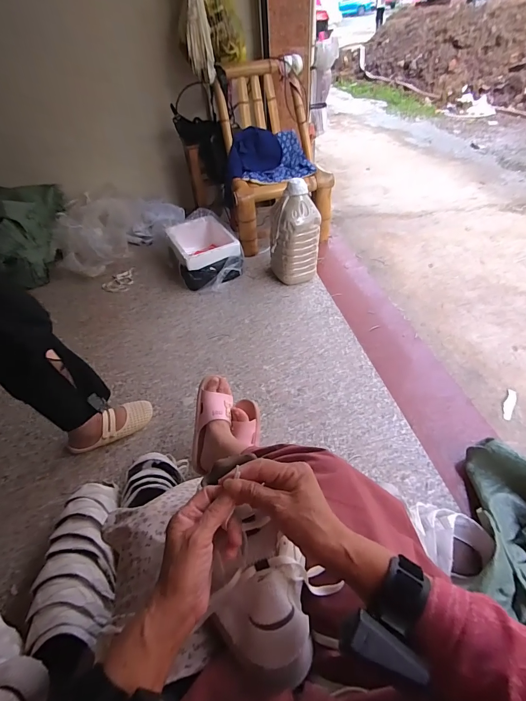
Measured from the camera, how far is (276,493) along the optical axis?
347 mm

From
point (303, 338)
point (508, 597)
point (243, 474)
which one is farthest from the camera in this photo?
point (303, 338)

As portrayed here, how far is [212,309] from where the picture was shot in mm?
1397

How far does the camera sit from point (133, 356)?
1214 mm

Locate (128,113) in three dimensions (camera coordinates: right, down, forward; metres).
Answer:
(-0.750, -1.322, 1.911)

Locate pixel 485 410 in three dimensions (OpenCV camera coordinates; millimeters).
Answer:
(670, 181, 1032)

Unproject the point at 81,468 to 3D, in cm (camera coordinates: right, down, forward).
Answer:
(-49.4, 32.0, 93.2)

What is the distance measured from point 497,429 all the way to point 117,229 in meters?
1.775

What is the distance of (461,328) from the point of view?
1.323 metres

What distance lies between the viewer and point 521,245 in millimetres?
1824

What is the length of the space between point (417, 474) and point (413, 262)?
3.698ft

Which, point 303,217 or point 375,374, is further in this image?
point 303,217

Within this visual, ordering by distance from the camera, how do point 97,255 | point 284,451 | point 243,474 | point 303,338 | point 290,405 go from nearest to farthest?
point 243,474
point 284,451
point 290,405
point 303,338
point 97,255

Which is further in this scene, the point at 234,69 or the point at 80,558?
the point at 234,69

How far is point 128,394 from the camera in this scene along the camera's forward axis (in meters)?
1.099

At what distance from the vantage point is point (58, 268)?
1576 millimetres

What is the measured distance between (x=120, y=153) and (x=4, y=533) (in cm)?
196.3

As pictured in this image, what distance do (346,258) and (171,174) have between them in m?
1.195

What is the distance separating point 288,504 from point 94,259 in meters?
1.613

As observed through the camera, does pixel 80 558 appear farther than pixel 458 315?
No

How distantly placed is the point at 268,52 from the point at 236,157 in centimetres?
50.6

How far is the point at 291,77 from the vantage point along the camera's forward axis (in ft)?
5.053

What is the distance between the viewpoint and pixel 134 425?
100.1 cm
